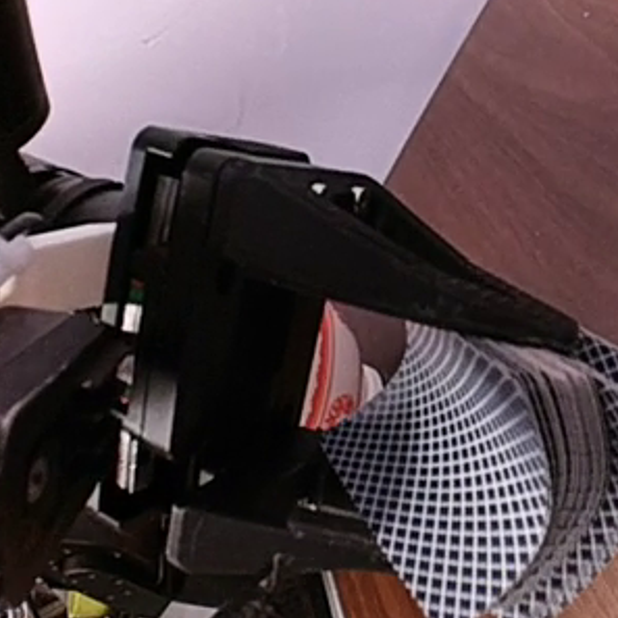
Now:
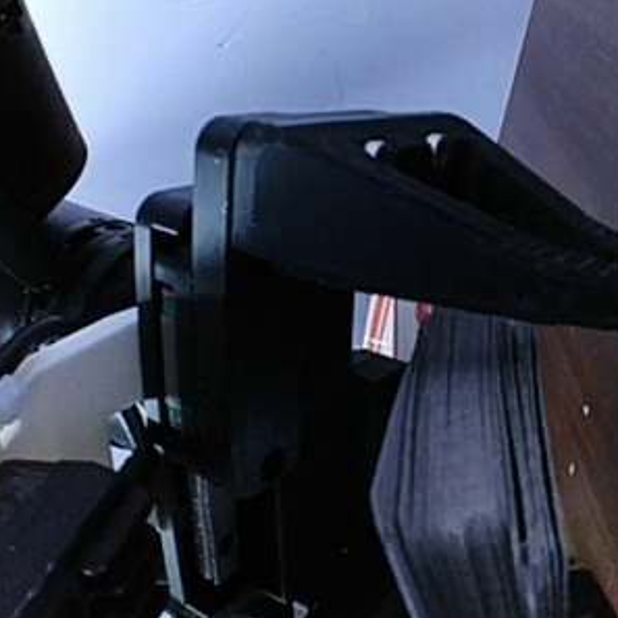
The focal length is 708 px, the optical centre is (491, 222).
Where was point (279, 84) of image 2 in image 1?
[188, 91]
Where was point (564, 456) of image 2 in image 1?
hidden
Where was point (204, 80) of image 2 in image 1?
[121, 69]
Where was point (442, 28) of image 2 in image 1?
[345, 77]
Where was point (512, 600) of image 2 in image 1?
moved
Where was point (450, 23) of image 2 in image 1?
[353, 76]
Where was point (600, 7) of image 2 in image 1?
[513, 110]
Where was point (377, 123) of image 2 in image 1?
moved
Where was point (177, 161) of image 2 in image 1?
[73, 138]
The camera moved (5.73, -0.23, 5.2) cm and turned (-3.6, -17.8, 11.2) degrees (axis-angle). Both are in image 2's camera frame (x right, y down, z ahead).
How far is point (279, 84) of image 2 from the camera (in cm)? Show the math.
In image 1: (188, 91)
Lens distortion: too large to triangulate
Depth ≈ 43.3 cm
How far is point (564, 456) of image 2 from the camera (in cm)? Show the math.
In image 1: hidden, so can't triangulate
Depth ≈ 23.6 cm
